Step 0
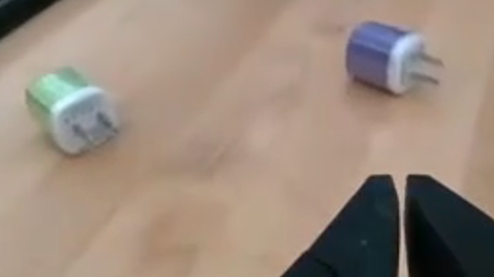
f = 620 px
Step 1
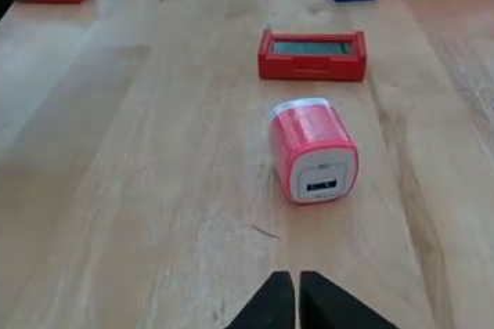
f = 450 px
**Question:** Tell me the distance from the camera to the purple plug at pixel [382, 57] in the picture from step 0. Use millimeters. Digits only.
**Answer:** 327

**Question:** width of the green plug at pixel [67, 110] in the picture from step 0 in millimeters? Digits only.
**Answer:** 32

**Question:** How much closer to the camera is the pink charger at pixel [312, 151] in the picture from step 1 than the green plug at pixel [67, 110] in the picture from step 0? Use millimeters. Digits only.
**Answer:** 121

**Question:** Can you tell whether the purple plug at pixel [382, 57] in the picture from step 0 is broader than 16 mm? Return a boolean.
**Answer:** True

